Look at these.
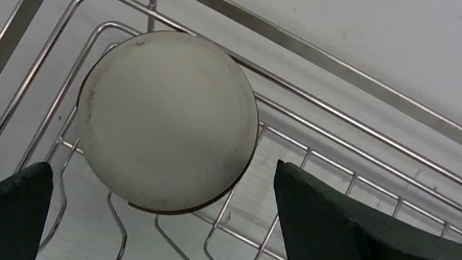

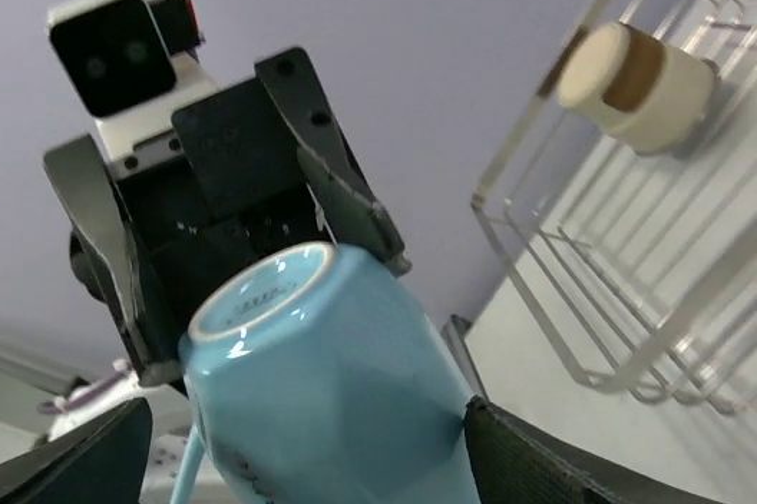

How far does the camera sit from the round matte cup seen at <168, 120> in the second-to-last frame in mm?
141
